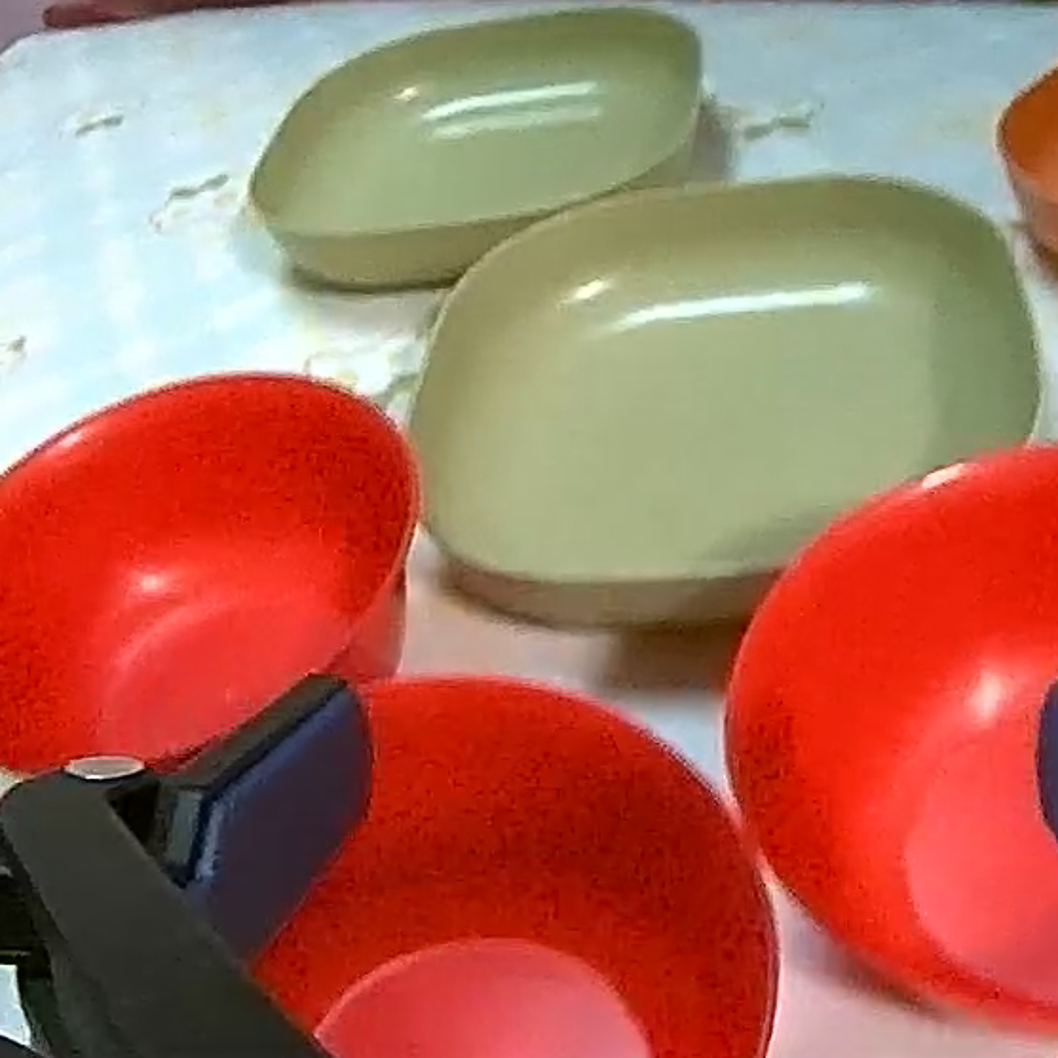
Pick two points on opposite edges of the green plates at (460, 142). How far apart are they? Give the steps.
Physical span ≈ 15.4 cm
Edge pixels: (267, 232), (696, 33)
Span in the image = √((696 − 267)² + (232 − 33)²) = 473 px
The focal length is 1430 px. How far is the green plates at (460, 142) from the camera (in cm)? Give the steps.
Distance from the camera = focal length × physical span ÷ span in the image = 1430 × 15.4 ÷ 473 = 46.6 cm
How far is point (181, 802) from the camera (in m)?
0.092
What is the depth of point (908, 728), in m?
0.253
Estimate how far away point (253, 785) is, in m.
0.097
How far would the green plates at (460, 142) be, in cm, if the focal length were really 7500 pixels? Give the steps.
Distance from the camera = focal length × physical span ÷ span in the image = 7500 × 15.4 ÷ 473 = 244.2 cm
